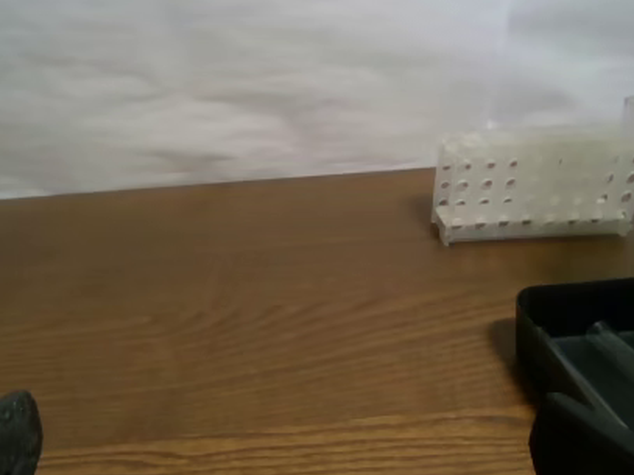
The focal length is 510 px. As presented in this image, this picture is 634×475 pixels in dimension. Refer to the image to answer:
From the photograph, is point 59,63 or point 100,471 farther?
point 59,63

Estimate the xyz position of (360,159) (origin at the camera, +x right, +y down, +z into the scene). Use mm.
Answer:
(53, -98, 637)

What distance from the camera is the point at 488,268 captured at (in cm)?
45.6

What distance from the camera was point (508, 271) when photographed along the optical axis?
1.477ft

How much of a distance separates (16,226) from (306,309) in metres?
0.359

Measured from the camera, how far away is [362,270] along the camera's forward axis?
1.496 ft

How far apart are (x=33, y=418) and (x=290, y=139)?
543mm

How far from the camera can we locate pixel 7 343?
0.378 m

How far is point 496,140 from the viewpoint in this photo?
18.48 inches

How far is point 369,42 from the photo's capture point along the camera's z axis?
0.566 m

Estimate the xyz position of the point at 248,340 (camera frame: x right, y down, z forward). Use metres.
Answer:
(-0.052, 0.078, 0.378)

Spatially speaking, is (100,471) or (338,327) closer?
(100,471)

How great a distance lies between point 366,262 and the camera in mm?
466

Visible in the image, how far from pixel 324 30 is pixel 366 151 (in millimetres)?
154

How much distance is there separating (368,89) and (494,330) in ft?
1.075

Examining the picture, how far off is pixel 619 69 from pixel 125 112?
584 millimetres

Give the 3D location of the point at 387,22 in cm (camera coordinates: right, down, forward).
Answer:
(7.6, -23.6, 55.7)

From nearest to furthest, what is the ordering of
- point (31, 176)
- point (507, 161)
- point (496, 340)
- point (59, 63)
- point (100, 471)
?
1. point (100, 471)
2. point (496, 340)
3. point (507, 161)
4. point (59, 63)
5. point (31, 176)

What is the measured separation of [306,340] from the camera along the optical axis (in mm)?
378

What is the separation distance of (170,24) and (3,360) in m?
0.370

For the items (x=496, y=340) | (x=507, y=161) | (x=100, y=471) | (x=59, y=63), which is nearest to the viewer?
(x=100, y=471)

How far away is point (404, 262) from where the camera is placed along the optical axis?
46.5cm

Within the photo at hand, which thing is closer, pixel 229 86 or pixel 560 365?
pixel 560 365
